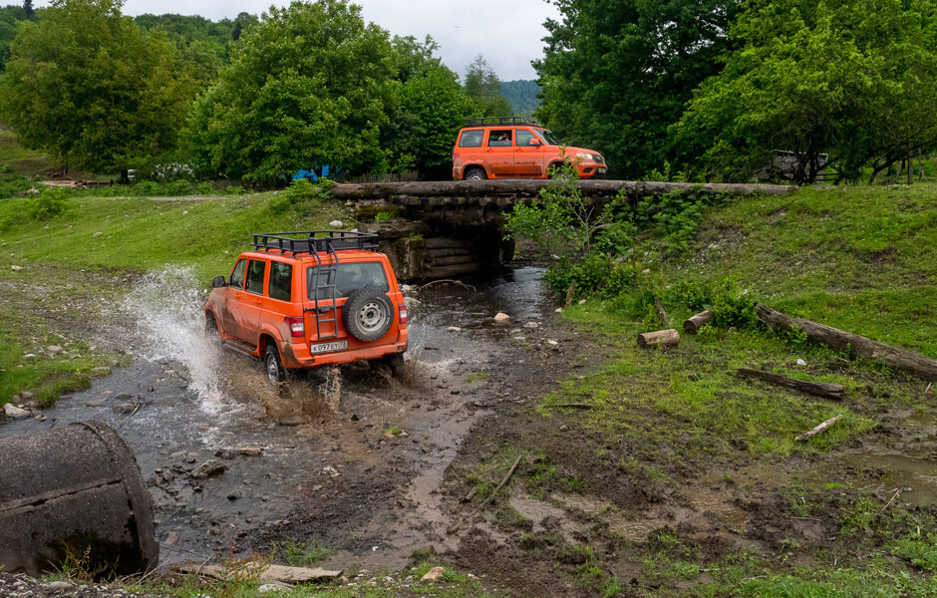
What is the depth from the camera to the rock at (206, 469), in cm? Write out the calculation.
Edges: (190, 475), (224, 462)
Physical span across the view: about 38.6 cm
Span in the image = sqrt((224 - 190)^2 + (475 - 462)^2) = 36 px
Focal length: about 650 px
Distance = focal length * physical span / span in the image = 650 * 38.6 / 36 = 696.9 cm
